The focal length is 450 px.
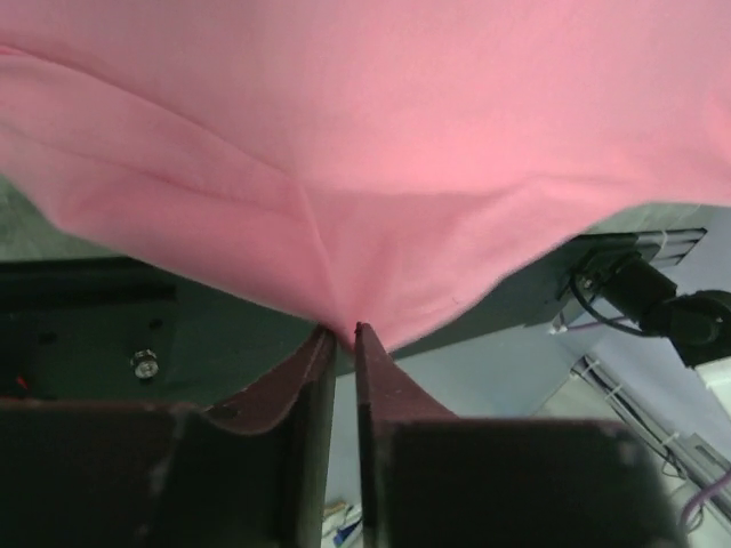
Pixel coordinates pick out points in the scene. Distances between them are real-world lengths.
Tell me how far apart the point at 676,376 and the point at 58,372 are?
88.4 cm

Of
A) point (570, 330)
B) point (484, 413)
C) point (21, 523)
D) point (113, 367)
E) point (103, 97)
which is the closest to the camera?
point (21, 523)

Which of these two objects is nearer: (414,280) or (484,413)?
(414,280)

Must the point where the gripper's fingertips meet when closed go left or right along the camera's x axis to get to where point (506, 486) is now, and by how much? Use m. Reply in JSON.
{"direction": "right", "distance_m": 0.016}

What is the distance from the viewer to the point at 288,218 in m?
0.186

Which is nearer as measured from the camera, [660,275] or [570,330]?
[660,275]

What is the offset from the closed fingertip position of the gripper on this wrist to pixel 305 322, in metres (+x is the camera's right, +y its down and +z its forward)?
(-0.029, 0.010, 0.121)

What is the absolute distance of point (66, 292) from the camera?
0.174 metres

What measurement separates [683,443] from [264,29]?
92.4 cm

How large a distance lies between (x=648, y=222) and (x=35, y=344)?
565 mm

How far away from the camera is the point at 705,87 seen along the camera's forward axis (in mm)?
322

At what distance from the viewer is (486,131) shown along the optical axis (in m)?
0.239

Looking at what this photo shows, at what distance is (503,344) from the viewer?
511mm

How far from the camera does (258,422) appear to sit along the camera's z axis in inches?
2.63

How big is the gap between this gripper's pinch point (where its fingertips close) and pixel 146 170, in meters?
0.088

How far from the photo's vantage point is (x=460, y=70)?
20.1 centimetres

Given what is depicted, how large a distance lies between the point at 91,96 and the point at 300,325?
0.546 feet

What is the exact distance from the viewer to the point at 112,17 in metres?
0.124

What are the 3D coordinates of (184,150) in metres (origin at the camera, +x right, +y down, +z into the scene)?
(-0.063, -0.044, 0.155)

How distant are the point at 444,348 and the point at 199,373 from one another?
0.810 ft

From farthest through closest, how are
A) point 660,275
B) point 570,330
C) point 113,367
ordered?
1. point 570,330
2. point 660,275
3. point 113,367

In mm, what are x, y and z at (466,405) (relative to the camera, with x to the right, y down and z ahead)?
(141, 177, 612)

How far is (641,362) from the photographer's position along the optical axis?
2.606 ft

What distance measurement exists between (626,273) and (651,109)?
24.5cm

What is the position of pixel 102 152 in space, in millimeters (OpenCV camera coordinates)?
(-85, -40, 143)

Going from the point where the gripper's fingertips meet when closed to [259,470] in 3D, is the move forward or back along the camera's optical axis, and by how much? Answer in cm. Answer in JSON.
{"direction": "back", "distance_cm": 9.8}

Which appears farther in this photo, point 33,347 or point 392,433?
point 33,347
